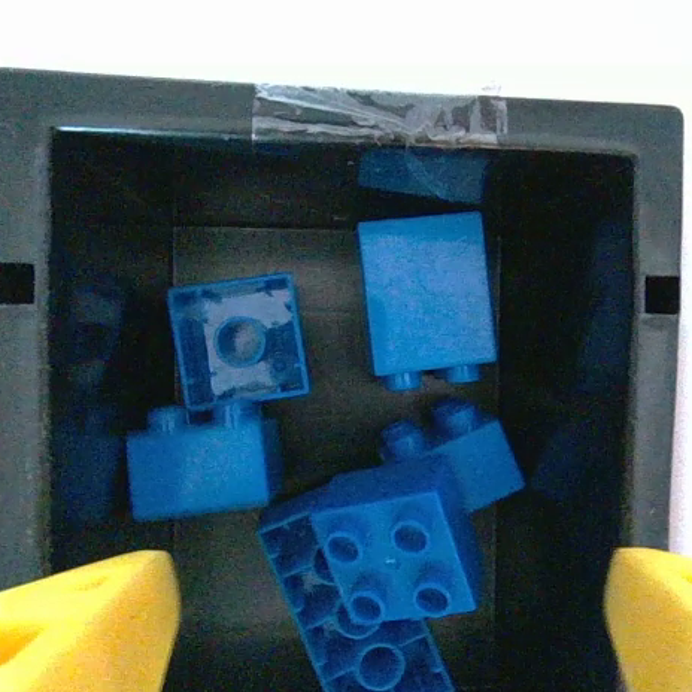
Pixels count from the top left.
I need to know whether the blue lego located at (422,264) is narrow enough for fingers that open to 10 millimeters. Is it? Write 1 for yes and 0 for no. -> 0
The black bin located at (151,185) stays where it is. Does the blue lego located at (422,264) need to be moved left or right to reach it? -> Left
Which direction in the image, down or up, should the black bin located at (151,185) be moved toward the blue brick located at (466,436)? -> Down
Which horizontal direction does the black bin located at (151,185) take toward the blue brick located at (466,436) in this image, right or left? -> Right
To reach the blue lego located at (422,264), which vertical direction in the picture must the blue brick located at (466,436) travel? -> Up
